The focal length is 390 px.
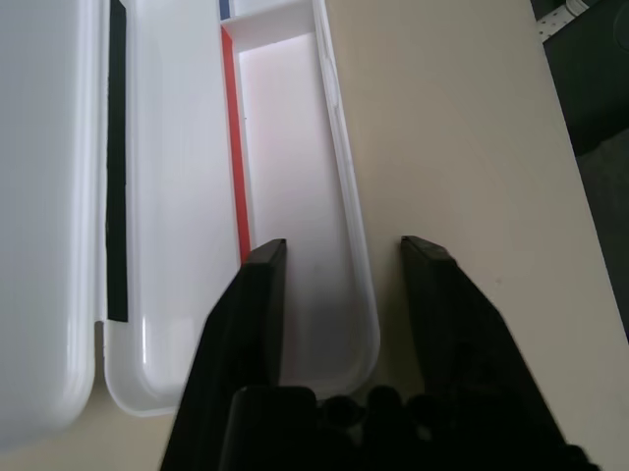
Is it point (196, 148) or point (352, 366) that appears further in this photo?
point (196, 148)

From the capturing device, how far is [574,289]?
0.371 feet

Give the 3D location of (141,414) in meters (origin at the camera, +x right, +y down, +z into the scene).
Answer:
(-0.053, 0.055, 0.119)

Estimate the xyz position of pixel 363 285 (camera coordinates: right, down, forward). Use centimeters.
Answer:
(1.6, 1.6, 12.2)

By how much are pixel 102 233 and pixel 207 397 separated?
95 mm

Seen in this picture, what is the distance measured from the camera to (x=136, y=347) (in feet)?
0.431

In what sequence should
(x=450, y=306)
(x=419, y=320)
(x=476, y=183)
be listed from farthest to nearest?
1. (x=476, y=183)
2. (x=419, y=320)
3. (x=450, y=306)

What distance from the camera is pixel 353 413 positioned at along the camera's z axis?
6.4cm

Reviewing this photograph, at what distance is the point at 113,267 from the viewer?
5.34 inches

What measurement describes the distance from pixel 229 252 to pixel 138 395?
0.055 m

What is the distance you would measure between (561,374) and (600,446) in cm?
1.9

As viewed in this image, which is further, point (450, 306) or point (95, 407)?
point (95, 407)

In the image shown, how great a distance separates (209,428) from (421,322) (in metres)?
0.060

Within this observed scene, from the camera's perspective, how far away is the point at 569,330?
111 mm

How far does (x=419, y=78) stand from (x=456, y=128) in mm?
24

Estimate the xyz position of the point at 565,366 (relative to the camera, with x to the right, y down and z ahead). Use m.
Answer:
(0.072, 0.037, 0.109)

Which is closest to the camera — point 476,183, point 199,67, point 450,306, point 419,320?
point 450,306

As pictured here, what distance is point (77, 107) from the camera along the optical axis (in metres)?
0.144

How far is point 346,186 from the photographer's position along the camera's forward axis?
0.130 m

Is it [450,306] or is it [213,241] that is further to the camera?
[213,241]

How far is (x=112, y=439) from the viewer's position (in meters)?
0.128

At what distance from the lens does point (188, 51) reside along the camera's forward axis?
159 mm

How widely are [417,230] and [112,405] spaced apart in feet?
0.389
